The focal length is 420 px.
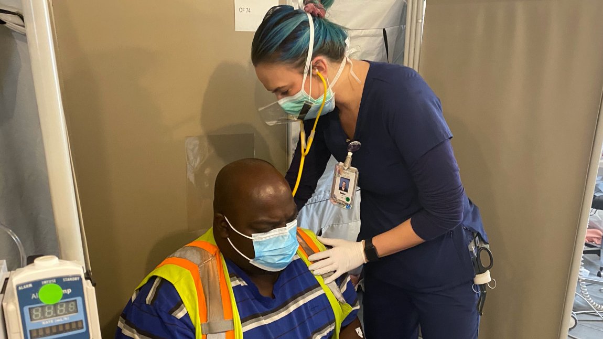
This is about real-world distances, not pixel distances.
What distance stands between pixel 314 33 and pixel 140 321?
0.90m

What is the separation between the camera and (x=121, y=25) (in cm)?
141

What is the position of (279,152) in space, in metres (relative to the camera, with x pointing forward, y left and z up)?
(1.86, 0.10, 0.07)

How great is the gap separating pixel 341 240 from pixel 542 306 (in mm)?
898

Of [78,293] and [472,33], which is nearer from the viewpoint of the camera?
[78,293]

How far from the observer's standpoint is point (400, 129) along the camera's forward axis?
1.18m

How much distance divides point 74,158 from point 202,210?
501 mm

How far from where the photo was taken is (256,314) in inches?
45.7

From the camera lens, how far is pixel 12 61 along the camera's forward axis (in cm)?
123

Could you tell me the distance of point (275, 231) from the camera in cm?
118

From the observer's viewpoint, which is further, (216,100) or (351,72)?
(216,100)

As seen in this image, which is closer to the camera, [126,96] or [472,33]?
[126,96]

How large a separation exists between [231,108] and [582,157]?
1.30 metres

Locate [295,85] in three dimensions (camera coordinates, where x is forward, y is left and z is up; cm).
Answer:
(123, 2, 25)

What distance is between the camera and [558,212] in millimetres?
1567

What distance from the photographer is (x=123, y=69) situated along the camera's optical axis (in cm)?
145

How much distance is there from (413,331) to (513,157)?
782mm

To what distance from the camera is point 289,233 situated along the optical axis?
1204 mm

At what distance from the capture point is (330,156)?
1656 millimetres

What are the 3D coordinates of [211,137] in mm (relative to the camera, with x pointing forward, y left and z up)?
(1660, 356, 127)

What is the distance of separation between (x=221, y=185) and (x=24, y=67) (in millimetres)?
696

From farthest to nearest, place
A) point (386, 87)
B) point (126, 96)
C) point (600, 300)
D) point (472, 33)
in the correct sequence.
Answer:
point (600, 300), point (472, 33), point (126, 96), point (386, 87)

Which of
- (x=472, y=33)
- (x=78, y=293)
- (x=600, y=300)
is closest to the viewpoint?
(x=78, y=293)
